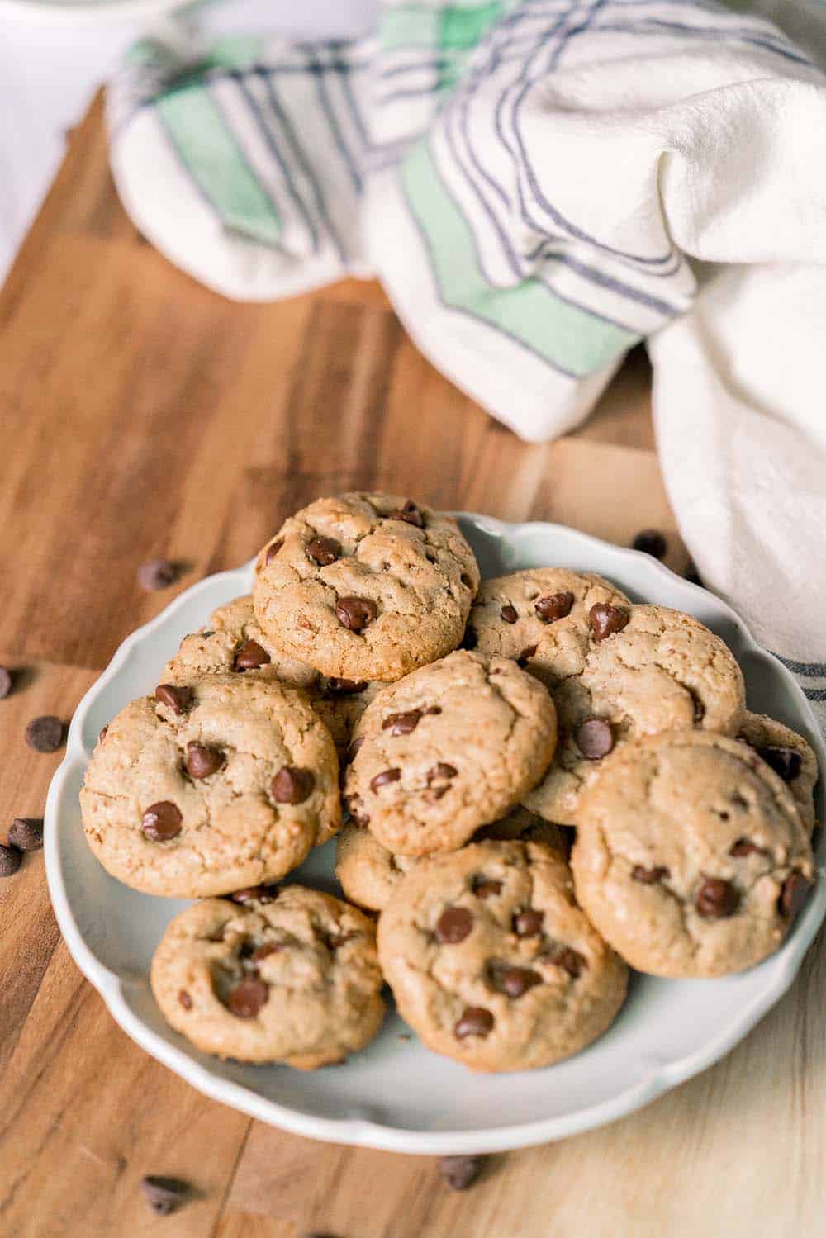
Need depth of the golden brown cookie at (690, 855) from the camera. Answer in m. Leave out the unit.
0.473
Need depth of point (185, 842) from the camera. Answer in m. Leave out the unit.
0.497
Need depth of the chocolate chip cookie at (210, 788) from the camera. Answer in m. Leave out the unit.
0.506
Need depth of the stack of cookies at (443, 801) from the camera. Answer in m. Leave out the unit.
0.483
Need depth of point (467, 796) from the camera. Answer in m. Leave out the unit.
0.483
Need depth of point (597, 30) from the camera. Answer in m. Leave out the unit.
0.655
